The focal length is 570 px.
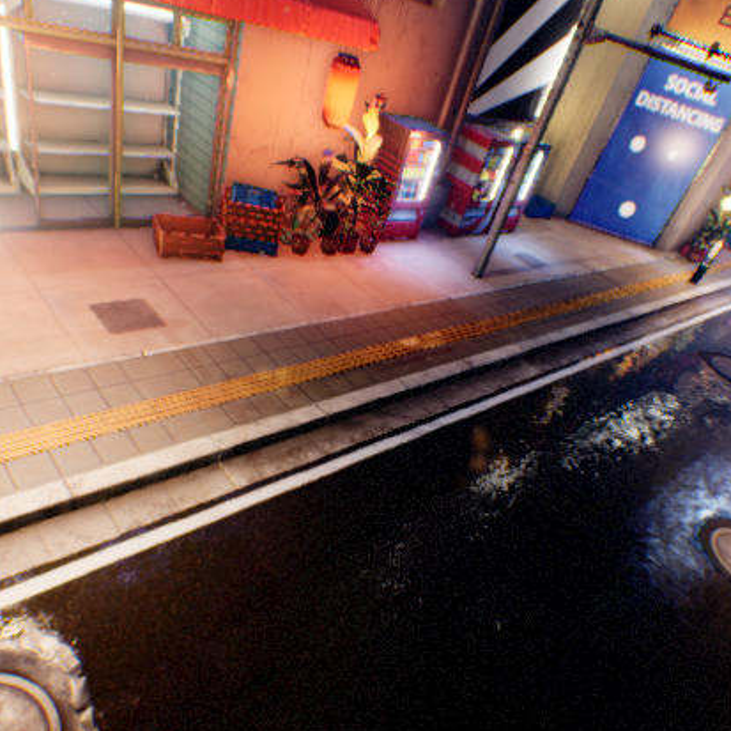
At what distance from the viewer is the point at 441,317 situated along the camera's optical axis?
9372 millimetres

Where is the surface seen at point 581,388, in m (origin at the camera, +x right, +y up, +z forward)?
(3.50, -0.42, 9.19)

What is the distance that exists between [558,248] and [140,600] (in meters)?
12.9

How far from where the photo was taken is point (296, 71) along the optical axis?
9.03 m

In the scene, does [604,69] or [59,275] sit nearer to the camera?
[59,275]

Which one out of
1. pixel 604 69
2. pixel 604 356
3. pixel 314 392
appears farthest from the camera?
pixel 604 69

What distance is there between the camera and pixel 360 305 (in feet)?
29.3

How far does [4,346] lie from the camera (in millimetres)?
5945

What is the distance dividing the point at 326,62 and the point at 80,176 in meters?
4.40

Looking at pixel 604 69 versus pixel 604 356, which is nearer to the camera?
pixel 604 356

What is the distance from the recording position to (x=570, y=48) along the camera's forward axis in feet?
29.9

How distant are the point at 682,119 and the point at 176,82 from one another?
12401mm

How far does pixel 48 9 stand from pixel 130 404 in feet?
20.1

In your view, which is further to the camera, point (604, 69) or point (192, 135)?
point (604, 69)

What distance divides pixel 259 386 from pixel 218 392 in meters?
0.48

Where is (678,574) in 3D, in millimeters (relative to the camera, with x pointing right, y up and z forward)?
(3548, -2388, 6229)

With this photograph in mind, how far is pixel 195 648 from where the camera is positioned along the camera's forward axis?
4103 millimetres

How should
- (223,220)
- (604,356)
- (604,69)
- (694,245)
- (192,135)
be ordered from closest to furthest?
(223,220)
(192,135)
(604,356)
(604,69)
(694,245)

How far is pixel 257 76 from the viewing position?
867cm

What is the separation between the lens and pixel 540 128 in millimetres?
9697

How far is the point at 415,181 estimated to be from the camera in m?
11.3

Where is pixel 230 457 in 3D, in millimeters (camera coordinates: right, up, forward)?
(-1383, -969, 5756)

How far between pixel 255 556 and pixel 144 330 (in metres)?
3.32
